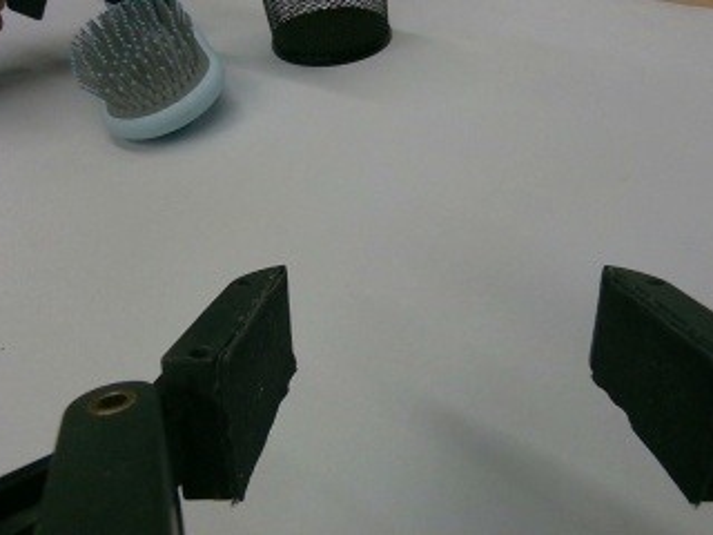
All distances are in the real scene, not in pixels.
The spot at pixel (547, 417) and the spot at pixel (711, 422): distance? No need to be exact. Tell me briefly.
Best guess: 76mm.
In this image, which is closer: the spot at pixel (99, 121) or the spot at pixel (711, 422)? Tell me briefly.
The nearer one is the spot at pixel (711, 422).
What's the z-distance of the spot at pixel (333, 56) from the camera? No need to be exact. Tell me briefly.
Around 309mm.
